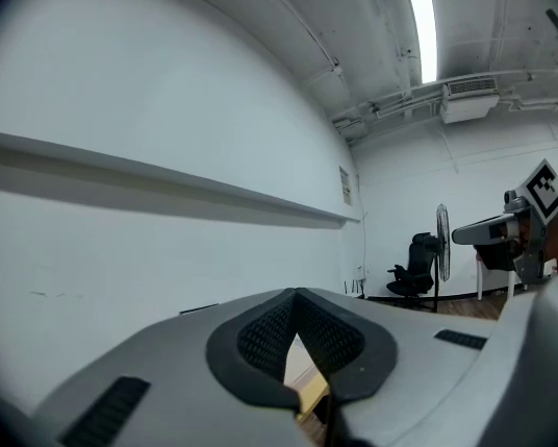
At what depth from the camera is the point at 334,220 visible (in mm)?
1937

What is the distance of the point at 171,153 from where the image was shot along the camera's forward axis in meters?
0.521

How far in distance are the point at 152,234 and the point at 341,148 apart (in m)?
2.517

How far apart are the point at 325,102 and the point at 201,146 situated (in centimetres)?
201.7

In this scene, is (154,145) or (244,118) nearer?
(154,145)

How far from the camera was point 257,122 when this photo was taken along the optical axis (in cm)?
88.6

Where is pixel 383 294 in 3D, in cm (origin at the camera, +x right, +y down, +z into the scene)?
(167.8, 119.4, 214.5)

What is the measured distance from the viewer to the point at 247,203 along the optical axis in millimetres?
973

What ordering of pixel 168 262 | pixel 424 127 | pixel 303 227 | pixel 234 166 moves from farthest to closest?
pixel 424 127
pixel 303 227
pixel 234 166
pixel 168 262

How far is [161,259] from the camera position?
0.604 m

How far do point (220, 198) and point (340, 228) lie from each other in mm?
1709

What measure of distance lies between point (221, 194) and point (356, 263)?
2.184 metres

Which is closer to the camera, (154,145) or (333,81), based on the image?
(154,145)

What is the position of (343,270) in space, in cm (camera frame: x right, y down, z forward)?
(85.1, 64.3, 197.5)

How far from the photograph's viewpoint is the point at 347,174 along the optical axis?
2.165m

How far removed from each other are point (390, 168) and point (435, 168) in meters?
0.740

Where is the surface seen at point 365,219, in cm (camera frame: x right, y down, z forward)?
(146.7, -5.7, 241.9)

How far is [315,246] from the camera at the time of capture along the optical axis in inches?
59.93

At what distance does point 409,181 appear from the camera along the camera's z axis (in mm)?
1957

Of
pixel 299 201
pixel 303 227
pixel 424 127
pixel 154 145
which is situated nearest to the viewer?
pixel 154 145

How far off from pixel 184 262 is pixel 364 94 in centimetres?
279.5

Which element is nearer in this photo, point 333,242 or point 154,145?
point 154,145

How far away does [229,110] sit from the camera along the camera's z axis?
2.404 feet
